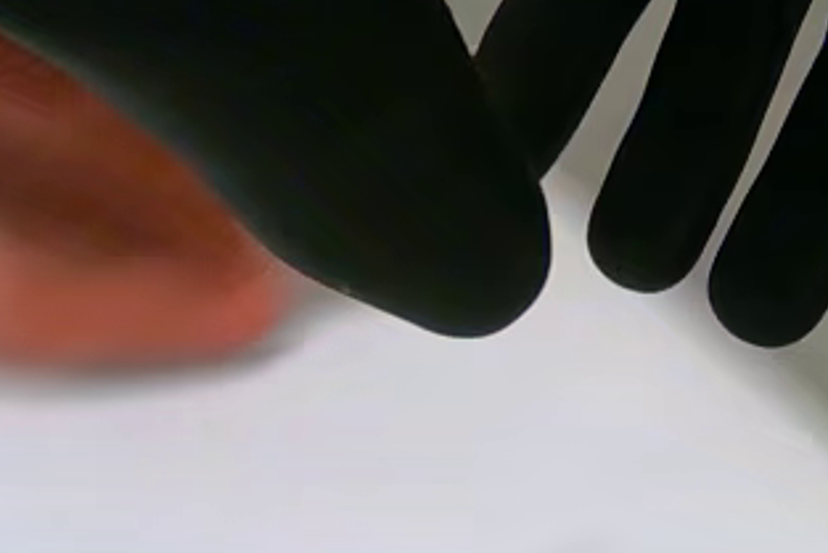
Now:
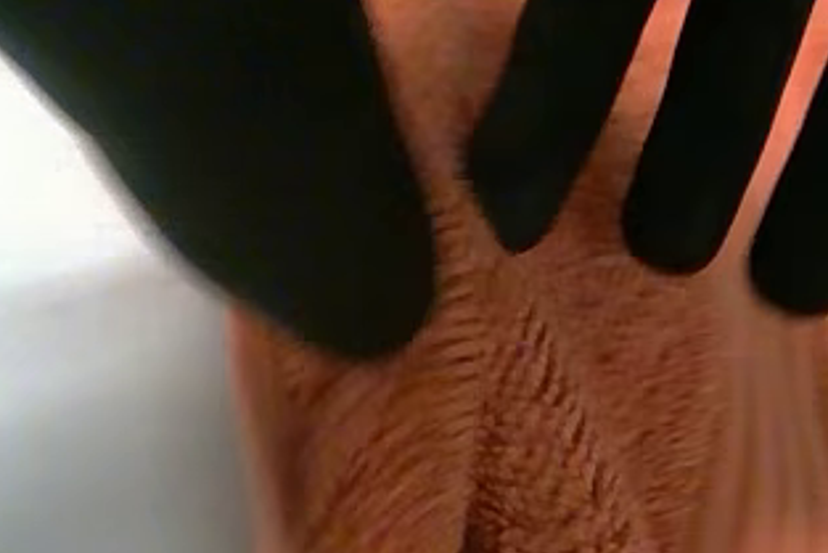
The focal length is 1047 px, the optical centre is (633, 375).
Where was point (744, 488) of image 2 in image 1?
out of view
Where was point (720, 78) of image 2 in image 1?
moved
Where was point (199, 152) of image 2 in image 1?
on the gripper
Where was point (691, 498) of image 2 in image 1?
out of view
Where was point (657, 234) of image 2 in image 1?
moved
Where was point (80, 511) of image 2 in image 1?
out of view
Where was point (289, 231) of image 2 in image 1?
on the gripper
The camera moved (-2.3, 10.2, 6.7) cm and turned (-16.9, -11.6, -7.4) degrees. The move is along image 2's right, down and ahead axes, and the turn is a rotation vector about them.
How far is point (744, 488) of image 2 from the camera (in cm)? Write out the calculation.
Same point in image 1: out of view, so can't triangulate
Depth by eye ~ 15.4 cm
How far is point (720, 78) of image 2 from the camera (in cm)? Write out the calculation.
Same point in image 1: it moved, so can't triangulate
Depth by eye ~ 13.4 cm
